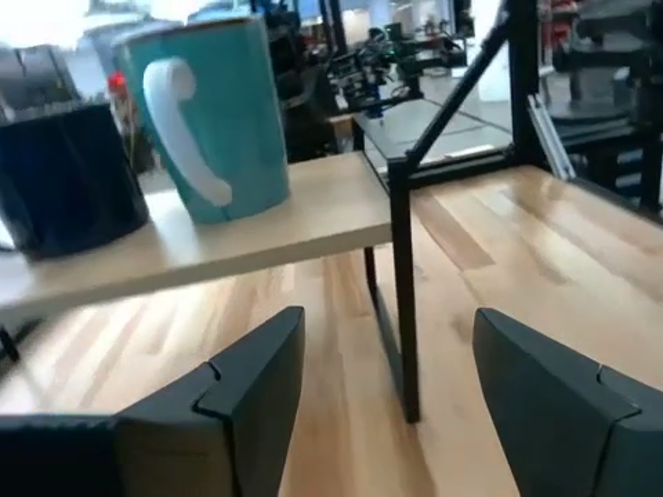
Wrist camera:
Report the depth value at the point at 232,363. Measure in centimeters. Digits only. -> 8
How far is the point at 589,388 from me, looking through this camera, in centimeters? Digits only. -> 6
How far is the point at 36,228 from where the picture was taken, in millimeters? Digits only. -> 292
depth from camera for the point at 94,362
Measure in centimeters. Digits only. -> 45
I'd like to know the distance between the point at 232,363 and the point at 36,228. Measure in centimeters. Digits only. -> 28
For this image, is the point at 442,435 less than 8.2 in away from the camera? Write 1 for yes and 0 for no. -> 0
